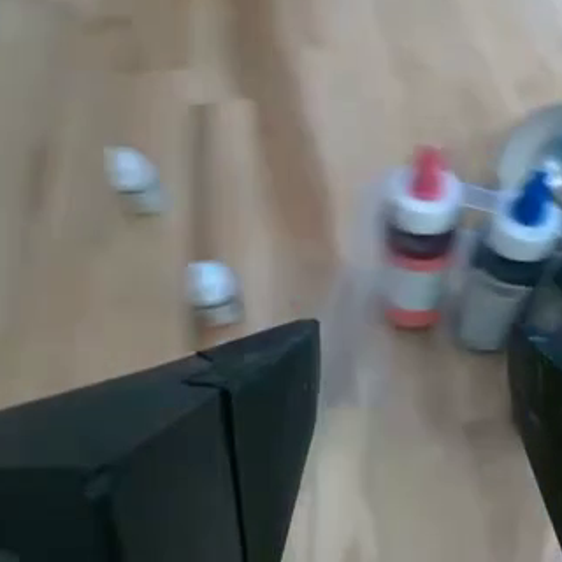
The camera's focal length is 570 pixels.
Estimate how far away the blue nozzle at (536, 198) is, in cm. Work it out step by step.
Physical size ≈ 1.8 cm
Edges: (521, 224), (545, 184)
Size in the image = √((545 − 521)² + (224 − 184)²) = 47 px
Distance = focal length × physical size ÷ size in the image = 570 × 1.8 ÷ 47 = 21.8 cm
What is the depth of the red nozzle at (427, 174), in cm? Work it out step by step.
Physical size ≈ 2.1 cm
Edges: (426, 199), (429, 147)
Size in the image = √((429 − 426)² + (199 − 147)²) = 52 px
Distance = focal length × physical size ÷ size in the image = 570 × 2.1 ÷ 52 = 23.0 cm
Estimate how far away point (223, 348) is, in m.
0.09
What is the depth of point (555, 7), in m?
0.46
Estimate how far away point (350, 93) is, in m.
0.40
